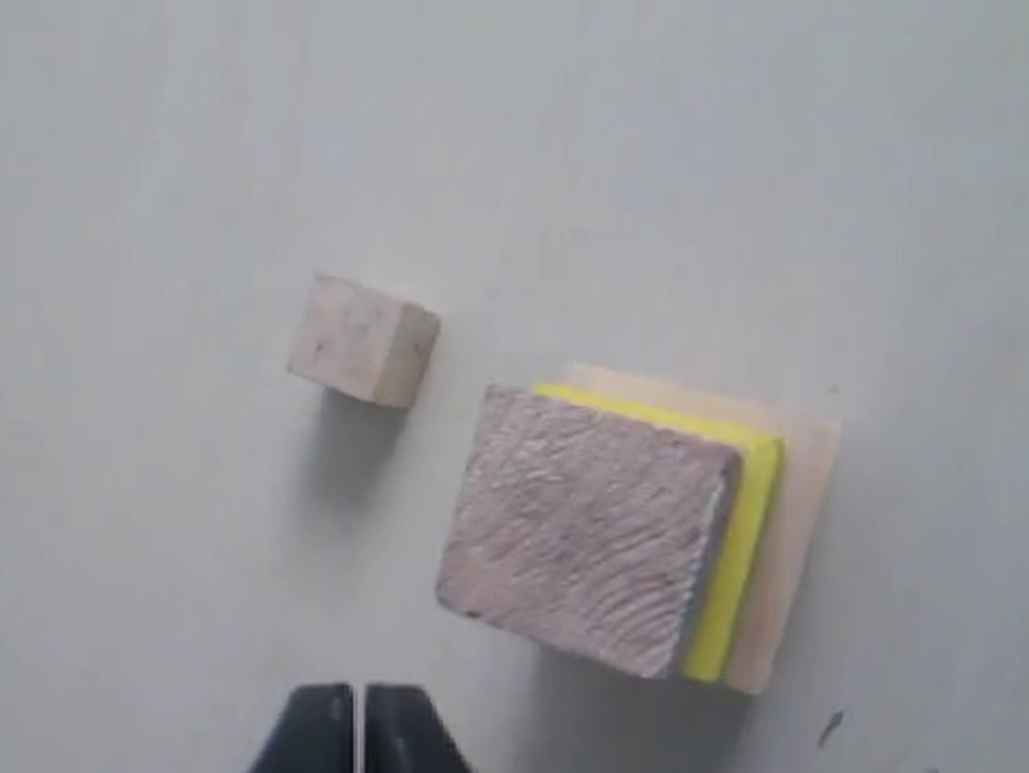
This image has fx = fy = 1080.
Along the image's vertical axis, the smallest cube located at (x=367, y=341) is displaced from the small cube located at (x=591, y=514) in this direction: up.
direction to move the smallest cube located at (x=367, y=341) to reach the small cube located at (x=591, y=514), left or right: right
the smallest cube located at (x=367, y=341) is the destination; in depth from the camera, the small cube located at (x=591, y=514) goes farther
